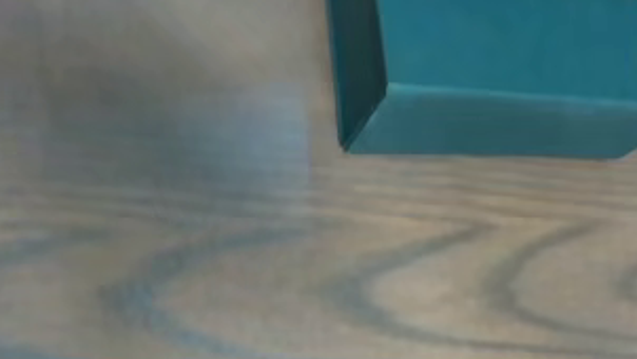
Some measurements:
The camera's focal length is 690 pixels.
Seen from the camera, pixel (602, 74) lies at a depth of 37 cm.
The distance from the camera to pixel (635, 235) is 45 cm.
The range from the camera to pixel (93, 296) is 35 cm.
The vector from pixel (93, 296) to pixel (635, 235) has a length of 34 cm.
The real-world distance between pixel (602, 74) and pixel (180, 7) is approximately 25 cm.
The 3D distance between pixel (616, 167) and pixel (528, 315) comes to 14 cm.
